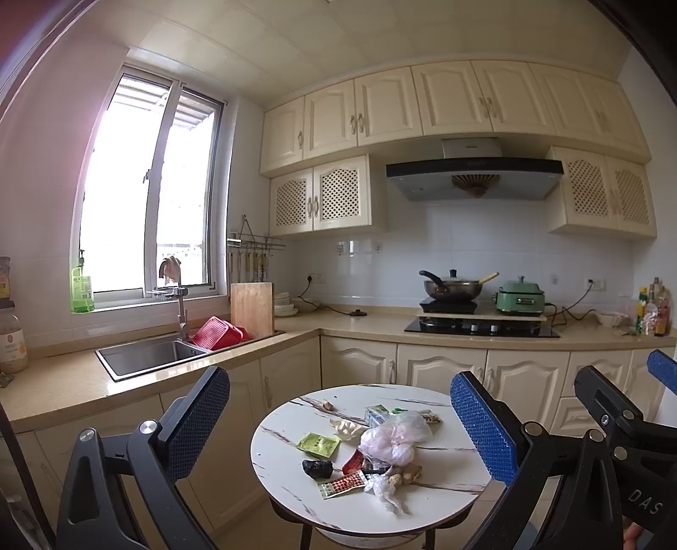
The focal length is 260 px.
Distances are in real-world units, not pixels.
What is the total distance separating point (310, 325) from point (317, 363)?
0.630 ft

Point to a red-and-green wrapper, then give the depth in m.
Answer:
(343,485), 0.379 m

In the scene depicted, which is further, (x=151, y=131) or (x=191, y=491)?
(x=151, y=131)

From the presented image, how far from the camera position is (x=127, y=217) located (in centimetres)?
95.2

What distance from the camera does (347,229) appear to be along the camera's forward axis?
1.524 metres

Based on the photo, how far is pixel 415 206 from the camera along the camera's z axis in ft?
5.118

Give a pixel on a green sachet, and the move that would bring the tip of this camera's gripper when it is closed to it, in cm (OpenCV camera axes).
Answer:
[318,444], offset (-3.5, 27.1, 36.9)

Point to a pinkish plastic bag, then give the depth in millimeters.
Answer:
(396, 438), 432 millimeters

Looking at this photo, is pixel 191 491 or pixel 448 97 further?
pixel 448 97

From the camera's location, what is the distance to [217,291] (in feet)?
4.554

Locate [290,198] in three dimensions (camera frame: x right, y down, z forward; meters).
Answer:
(-0.288, -0.628, 1.588)

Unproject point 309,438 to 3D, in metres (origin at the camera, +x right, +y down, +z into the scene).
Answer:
(-0.056, 0.303, 0.521)

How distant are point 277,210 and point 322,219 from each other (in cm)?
33.7

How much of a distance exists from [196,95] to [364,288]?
171.0 centimetres

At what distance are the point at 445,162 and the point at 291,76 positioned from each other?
1.104m

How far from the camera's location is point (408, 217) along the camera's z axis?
1.588 metres

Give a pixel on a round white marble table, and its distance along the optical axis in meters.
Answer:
(292,495), 0.350 meters

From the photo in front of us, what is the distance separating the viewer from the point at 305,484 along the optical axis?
0.380 meters

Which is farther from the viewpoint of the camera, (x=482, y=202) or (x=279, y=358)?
(x=482, y=202)

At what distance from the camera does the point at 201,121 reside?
127.6 centimetres

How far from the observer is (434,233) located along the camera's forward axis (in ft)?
5.009

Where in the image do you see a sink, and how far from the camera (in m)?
(148,353), 0.916 m

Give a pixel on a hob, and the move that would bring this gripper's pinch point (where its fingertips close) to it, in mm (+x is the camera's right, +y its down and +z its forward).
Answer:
[480,327], offset (641, 94, 930)
